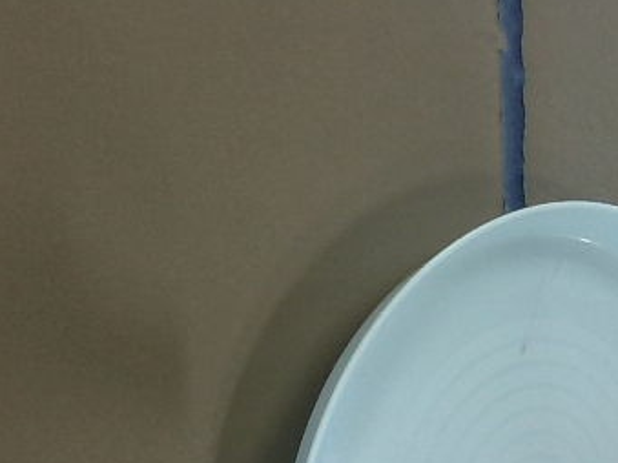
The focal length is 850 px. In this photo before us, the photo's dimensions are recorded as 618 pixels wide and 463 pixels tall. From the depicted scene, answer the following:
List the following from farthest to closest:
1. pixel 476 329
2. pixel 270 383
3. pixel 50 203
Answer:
pixel 476 329 → pixel 270 383 → pixel 50 203

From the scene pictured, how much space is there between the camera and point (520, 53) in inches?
10.19

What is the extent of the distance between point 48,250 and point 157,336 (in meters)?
0.033

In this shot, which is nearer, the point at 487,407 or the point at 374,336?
the point at 374,336

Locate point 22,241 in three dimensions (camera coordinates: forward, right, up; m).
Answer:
(0.192, -0.064, -0.002)

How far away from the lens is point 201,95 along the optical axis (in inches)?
8.30

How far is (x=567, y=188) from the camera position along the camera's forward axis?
269 mm

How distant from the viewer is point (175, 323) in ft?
0.684

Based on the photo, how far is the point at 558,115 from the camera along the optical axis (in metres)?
0.267

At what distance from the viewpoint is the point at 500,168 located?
0.256m

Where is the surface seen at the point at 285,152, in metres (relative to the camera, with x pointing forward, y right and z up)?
(0.222, -0.006, 0.021)

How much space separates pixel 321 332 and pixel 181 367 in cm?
3.9

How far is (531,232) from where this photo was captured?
0.797 ft

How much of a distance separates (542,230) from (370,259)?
52 mm

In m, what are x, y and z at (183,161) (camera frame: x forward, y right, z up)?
(0.209, -0.031, 0.017)

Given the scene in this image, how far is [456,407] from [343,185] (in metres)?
0.072

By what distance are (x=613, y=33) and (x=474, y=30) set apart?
5.9 cm

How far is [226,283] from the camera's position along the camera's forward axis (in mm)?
215

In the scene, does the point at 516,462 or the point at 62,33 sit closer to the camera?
the point at 62,33

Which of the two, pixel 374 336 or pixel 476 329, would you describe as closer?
pixel 374 336

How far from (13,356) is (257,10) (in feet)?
0.338

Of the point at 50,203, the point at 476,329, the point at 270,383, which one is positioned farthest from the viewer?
the point at 476,329

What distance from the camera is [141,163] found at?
0.669ft
